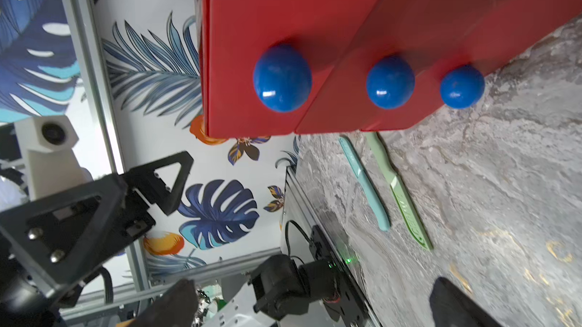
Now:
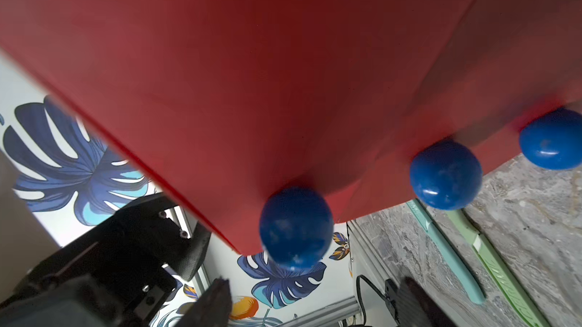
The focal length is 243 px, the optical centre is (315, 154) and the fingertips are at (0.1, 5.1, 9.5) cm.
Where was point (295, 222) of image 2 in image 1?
[286, 70]
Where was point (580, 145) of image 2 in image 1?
[472, 89]
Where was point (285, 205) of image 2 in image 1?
[278, 57]
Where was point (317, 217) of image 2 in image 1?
[302, 73]
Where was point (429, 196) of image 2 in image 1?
[380, 96]
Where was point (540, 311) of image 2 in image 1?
[425, 229]
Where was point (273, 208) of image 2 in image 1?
[270, 56]
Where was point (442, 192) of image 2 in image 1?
[388, 91]
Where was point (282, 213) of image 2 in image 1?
[276, 62]
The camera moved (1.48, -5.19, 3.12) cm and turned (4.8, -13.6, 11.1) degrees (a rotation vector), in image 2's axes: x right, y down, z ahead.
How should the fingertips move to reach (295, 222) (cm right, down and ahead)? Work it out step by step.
In image 1: (286, 70)
Lens distortion: small, but non-square pixels can throw off triangulation
Depth ≈ 8.7 cm
Right of the camera = (x − centre x) × depth / focal length = (295 − 315) × 8.7 / 243 = -0.7 cm
Down from the camera = (y − centre y) × depth / focal length = (222 − 154) × 8.7 / 243 = 2.4 cm
From the fingertips = (right, down, depth) − fingertips = (-0.7, 2.4, 8.7) − (0.1, 5.1, 9.5) = (-0.8, -2.7, -0.8) cm
Between the fingers? no
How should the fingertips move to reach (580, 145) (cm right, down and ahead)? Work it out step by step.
In image 1: (472, 89)
Lens distortion: small
Without the rotation = (472, 89) rotated by (-4.8, 13.6, -11.1) degrees = (546, 59)
Disparity in y = 59 − 145 = -86 px
Pixels from centre = 59 − 154 = -95 px
Depth = (focal length × move down − pixels from centre × move ahead) / disparity = (243 × (-5.19) − (-95) × 3.12) / (-86) = (-1261.17 − (-296.4)) / (-86) = -964.77 / (-86) = 11.2 cm
Right of the camera = (x − centre x) × depth / focal length = (580 − 315) × 11.2 / 243 = 12.2 cm
Down from the camera = (y − centre y) × depth / focal length = (145 − 154) × 11.2 / 243 = -0.4 cm
From the fingertips = (right, down, depth) − fingertips = (12.2, -0.4, 11.2) − (0.1, 5.1, 9.5) = (12.1, -5.5, 1.7) cm
Between the fingers? no
